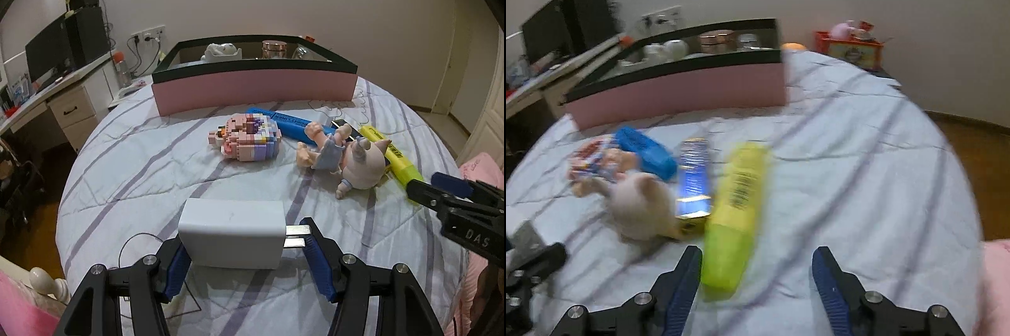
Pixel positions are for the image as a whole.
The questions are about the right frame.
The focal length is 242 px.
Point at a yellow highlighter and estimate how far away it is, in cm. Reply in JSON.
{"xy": [736, 213], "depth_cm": 12.3}
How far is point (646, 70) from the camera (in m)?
0.202
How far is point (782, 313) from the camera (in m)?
0.101
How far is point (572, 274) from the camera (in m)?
0.119
